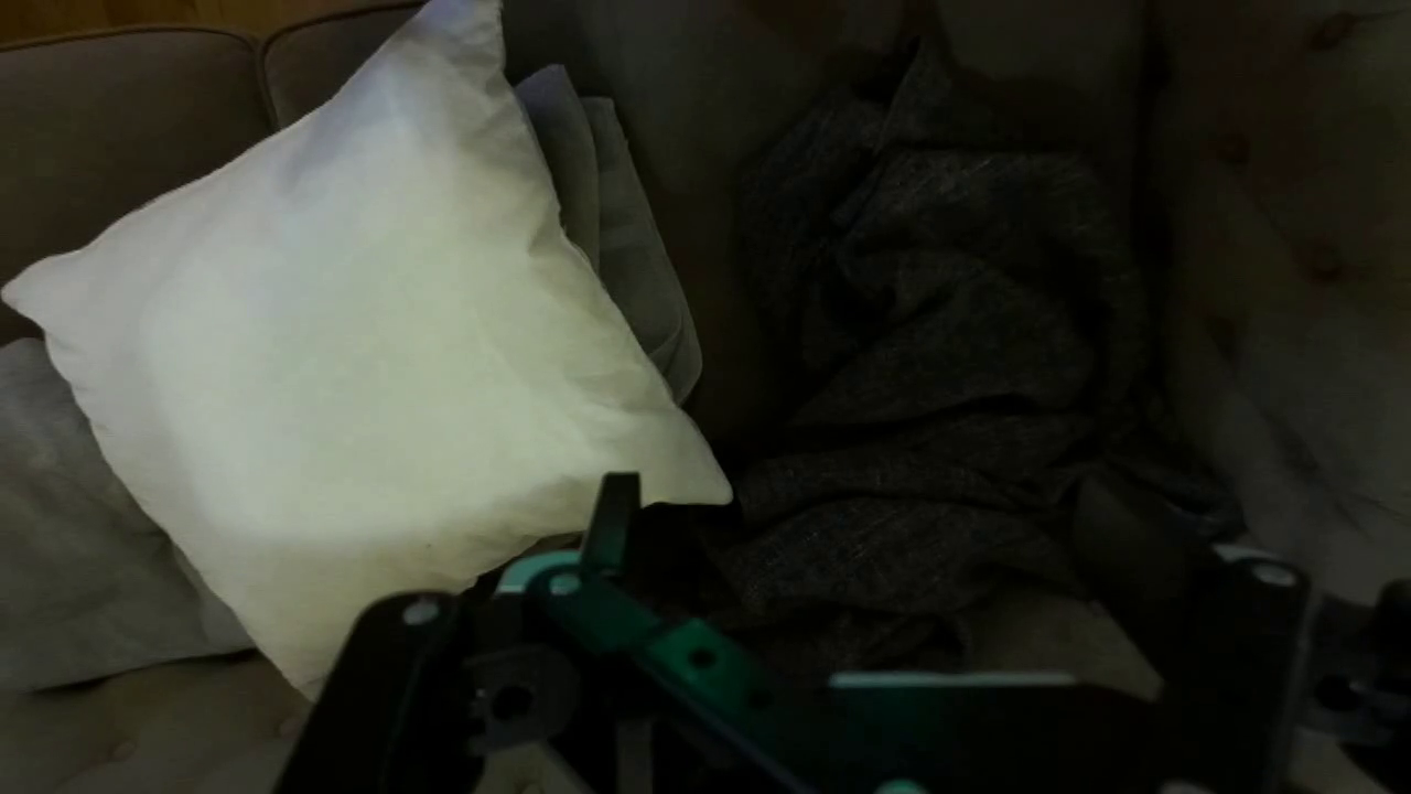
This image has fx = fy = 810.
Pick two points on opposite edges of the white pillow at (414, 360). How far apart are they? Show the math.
Real size ≈ 46.4 cm
Endpoints: (161, 528), (648, 206)
Size in pixels = √((648 − 161)² + (528 − 206)²) = 584 px
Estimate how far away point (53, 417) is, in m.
0.640
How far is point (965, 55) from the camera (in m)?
0.715
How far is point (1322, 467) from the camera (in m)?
0.627
